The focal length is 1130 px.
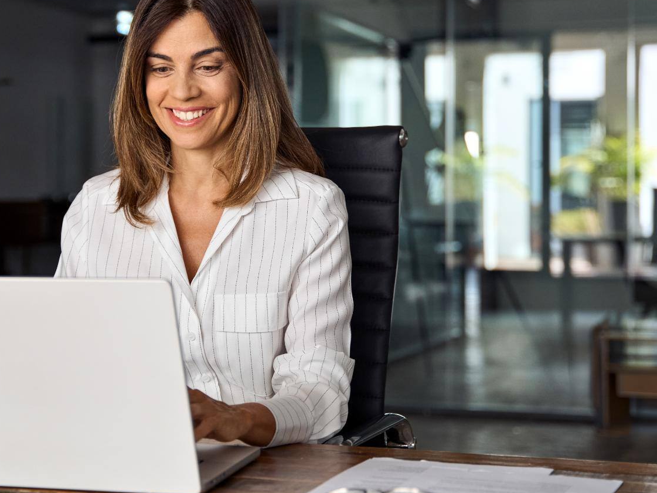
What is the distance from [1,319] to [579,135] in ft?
13.9

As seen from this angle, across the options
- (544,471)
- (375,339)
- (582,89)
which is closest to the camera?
(544,471)

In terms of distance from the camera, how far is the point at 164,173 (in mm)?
1823

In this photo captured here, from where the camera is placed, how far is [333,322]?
170 centimetres

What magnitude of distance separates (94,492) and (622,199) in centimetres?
414

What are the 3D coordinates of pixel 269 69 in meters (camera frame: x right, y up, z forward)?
(-0.09, 0.27, 1.77)

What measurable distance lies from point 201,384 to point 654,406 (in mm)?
3773

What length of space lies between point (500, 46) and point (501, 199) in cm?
69

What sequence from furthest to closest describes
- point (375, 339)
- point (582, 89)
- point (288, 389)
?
point (582, 89)
point (375, 339)
point (288, 389)

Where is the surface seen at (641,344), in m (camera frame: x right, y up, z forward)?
(1.36, -0.43, 4.84)

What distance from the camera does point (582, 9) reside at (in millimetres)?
4939

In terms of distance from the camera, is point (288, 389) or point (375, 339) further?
point (375, 339)

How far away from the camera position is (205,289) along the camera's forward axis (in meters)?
1.71

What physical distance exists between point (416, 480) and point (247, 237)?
69cm

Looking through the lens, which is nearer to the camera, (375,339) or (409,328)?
(375,339)

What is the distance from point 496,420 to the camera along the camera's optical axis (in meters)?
5.14

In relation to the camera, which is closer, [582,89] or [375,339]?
[375,339]

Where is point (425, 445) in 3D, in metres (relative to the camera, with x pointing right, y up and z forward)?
(0.40, -0.81, 4.61)

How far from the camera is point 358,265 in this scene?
196cm

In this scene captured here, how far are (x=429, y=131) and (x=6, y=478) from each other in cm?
426

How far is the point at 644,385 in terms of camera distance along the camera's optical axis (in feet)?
15.4

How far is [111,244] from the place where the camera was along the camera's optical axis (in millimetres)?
1806

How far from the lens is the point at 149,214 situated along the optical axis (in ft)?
5.90
